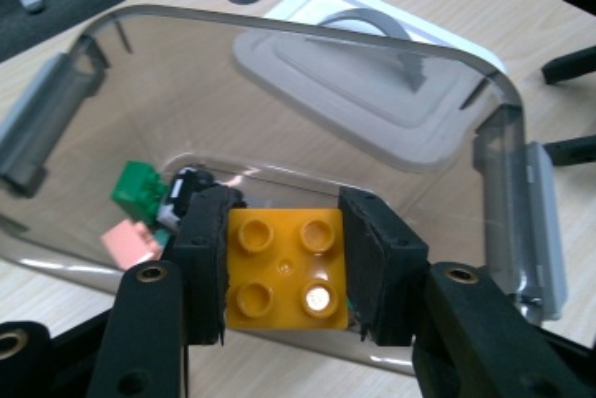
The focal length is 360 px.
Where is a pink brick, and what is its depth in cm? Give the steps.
Pixel: (128, 244)
Endpoints: (113, 256), (149, 232)
Span in pixels = √((149 − 113)² + (256 − 232)²) = 43 px
Actual span ≈ 2.4 cm
Distance = focal length × actual span / span in pixels = 360 × 2.4 / 43 = 20.1 cm
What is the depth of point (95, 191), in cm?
23.8
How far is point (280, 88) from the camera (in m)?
0.249
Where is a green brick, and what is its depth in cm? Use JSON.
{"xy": [138, 189], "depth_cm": 24.9}
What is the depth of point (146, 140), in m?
0.283
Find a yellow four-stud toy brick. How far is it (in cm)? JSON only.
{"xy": [285, 269], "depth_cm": 10.1}
